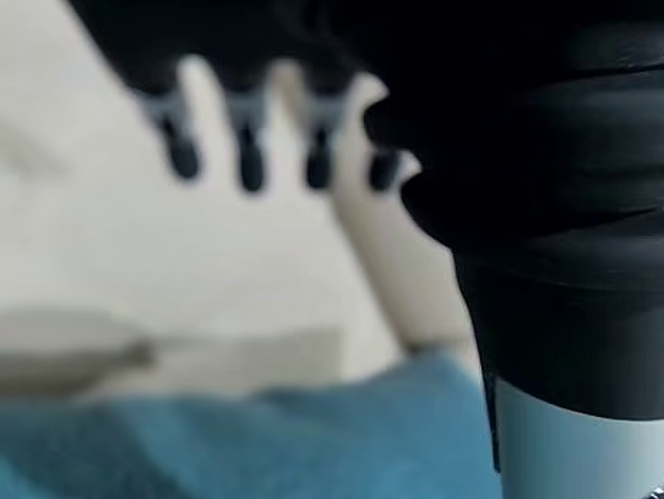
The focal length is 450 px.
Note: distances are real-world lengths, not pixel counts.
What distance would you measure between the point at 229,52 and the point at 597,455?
0.331 ft

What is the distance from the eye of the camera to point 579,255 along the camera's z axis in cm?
6.2

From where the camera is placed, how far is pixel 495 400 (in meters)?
0.09

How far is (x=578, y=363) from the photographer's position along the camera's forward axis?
7.5 cm

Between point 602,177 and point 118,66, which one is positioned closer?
point 602,177

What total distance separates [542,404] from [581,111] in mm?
52

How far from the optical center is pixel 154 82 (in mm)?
101

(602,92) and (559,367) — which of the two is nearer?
(602,92)

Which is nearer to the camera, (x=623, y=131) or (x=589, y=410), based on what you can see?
(x=623, y=131)

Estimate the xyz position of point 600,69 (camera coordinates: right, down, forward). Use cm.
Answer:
(3.1, -2.1, 5.5)

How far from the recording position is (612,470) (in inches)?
3.21

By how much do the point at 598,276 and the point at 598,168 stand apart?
0.048 feet

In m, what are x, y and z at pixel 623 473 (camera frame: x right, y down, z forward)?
(0.051, 0.040, 0.081)

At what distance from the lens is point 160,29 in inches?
3.27

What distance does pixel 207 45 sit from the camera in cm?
8.7

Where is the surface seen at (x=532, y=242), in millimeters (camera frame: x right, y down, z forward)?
(28, -1, 64)

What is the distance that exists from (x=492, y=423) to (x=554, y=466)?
0.01 metres

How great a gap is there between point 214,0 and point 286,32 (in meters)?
0.01

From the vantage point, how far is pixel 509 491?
0.319 ft

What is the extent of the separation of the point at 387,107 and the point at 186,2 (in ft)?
0.13

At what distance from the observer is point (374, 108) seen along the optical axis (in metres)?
0.07
